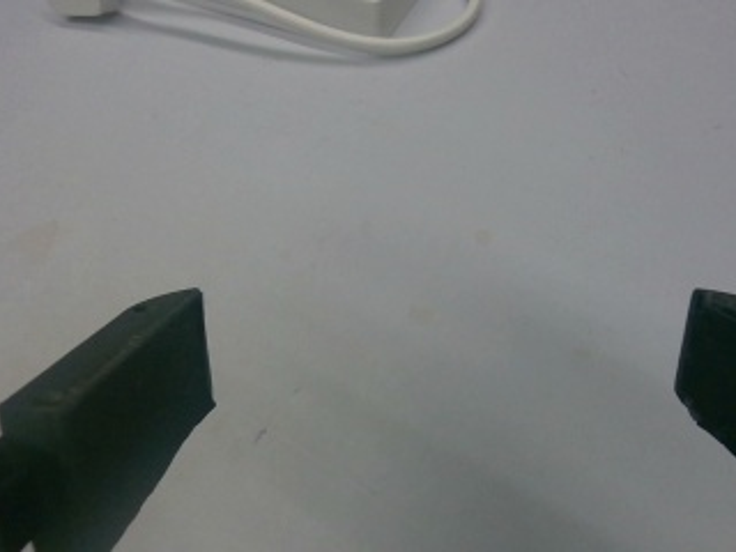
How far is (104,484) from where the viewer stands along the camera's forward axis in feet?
0.219

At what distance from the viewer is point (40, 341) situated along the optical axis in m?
0.195

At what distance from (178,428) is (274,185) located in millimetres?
156

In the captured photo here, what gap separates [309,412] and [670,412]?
0.121m

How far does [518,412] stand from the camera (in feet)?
0.543

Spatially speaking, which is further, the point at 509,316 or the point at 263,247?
the point at 263,247

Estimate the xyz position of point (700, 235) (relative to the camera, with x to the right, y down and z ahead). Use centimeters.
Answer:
(13.2, -1.6, 19.1)

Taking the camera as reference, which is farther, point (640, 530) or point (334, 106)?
point (334, 106)

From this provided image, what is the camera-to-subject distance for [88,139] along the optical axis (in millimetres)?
250

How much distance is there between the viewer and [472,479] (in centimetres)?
15.7

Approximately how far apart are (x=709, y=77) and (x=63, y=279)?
306mm

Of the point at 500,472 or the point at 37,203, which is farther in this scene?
the point at 37,203

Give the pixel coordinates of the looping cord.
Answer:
[369, 44]

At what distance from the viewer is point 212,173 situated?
231mm

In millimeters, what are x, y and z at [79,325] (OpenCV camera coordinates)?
(-110, 19, 197)

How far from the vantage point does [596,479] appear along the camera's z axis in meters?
0.154

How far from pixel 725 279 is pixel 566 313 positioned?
0.063 meters

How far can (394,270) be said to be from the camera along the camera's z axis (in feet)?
0.643
